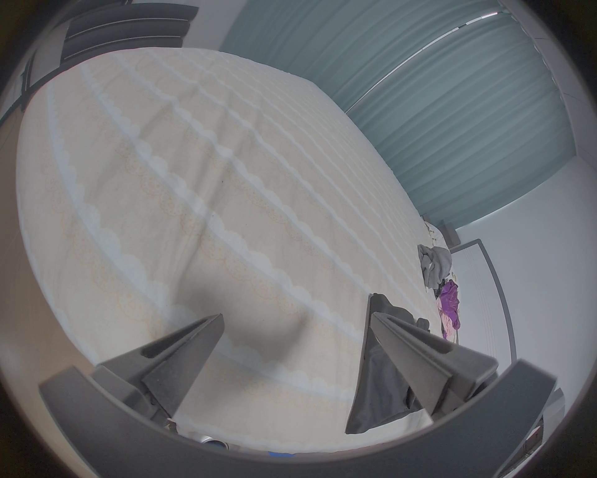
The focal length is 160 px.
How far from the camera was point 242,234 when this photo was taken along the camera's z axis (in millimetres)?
147

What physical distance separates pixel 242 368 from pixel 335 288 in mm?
138

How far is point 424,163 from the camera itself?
46.65 inches

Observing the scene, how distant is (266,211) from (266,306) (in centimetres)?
10.0

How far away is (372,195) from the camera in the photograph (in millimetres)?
434

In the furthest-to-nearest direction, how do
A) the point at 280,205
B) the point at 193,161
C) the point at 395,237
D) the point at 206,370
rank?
the point at 395,237 → the point at 280,205 → the point at 193,161 → the point at 206,370

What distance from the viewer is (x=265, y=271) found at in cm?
14.8

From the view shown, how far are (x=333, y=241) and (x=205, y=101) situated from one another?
292mm

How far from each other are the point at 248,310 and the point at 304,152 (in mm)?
278

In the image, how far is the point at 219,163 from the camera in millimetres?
159

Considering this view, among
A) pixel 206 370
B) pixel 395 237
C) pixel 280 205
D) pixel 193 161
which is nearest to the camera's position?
pixel 206 370

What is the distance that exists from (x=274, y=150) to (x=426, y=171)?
1690mm

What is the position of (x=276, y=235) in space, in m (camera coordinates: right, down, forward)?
(-0.023, -0.004, 0.172)

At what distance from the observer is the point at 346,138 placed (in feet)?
1.826

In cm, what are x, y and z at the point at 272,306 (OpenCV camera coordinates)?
(-2.3, 6.1, 13.8)

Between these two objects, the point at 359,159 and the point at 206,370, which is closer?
the point at 206,370

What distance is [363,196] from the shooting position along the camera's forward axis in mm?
384

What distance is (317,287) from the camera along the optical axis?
18.0cm

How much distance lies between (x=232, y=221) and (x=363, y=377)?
0.823 ft

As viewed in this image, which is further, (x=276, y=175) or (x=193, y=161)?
(x=276, y=175)

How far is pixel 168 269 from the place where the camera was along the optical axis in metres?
0.096

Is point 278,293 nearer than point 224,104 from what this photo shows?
Yes

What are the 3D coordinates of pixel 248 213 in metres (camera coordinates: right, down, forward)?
(-0.050, -0.026, 0.161)
